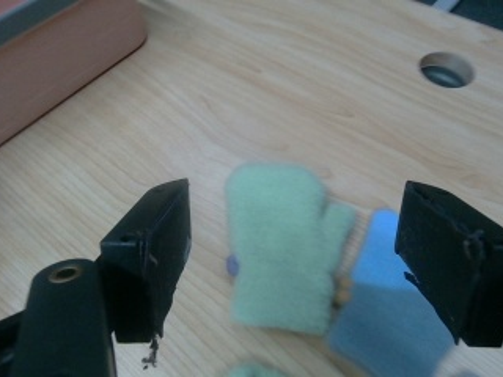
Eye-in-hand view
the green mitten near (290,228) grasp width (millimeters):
70
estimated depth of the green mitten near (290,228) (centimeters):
22.1
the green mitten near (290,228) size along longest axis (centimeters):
10.5
